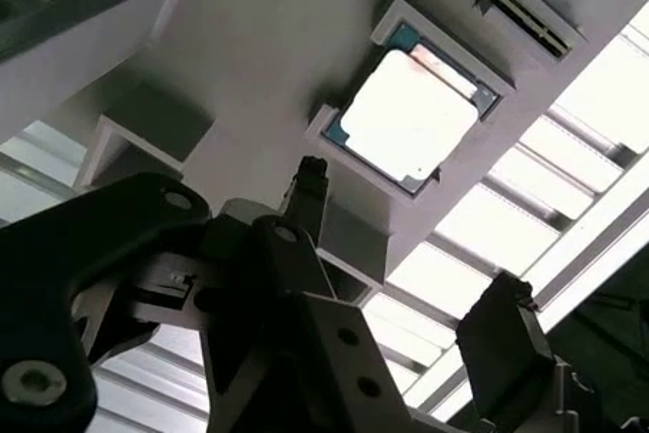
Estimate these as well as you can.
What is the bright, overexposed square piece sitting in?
A raised grey corner-bracket holder

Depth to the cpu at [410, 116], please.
0.220 meters

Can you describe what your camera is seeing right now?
A black gripper with two fingers is over a grey fixture holding a bright square chip-like piece, with a slatted, shiny metal surface beyond it.

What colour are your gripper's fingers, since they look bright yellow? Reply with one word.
Black

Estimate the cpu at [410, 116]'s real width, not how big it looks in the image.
0.043 meters

